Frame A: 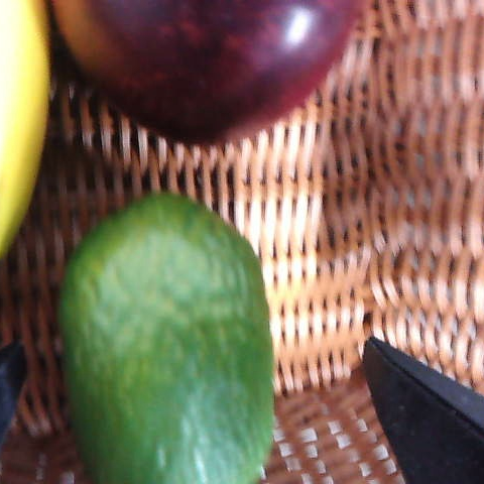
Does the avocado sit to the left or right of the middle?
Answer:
Left.
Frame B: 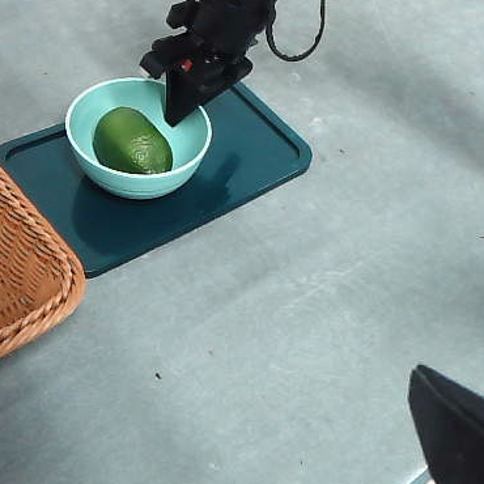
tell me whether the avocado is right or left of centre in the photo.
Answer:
Left.
